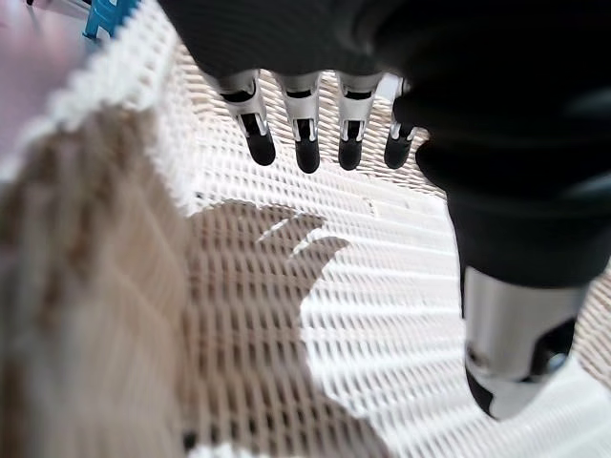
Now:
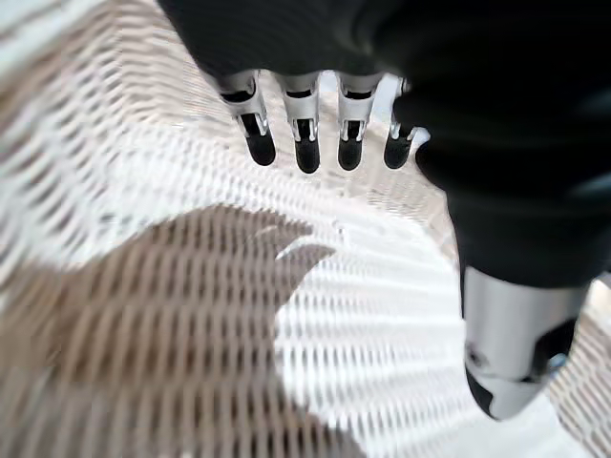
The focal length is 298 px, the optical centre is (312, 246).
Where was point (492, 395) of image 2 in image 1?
on the gripper
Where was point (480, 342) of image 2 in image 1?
on the gripper
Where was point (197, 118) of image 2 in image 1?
hidden
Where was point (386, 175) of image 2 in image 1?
hidden
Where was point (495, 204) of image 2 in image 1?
on the gripper
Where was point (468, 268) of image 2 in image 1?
on the gripper
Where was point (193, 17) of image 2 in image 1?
on the gripper
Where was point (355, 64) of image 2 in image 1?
on the gripper
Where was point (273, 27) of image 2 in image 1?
on the gripper
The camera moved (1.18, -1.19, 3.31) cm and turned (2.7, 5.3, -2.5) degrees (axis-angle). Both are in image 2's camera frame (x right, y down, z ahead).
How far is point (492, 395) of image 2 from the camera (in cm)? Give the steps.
Same point in image 1: it moves with the camera, so can't triangulate
Depth by eye ≈ 7.1 cm
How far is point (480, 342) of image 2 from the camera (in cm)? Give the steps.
Same point in image 1: it moves with the camera, so can't triangulate
Depth by eye ≈ 6.7 cm
